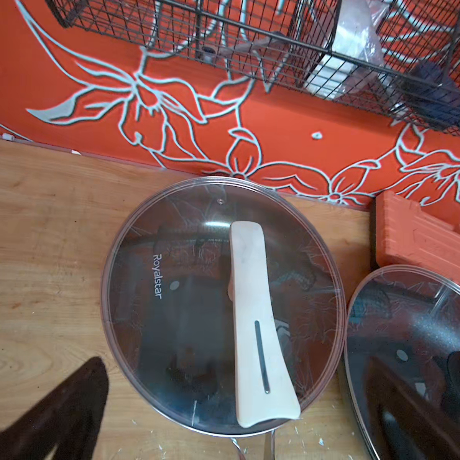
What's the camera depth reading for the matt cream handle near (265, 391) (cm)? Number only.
21.9

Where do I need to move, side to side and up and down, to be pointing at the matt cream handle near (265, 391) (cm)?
right: 2.8 and down: 13.1

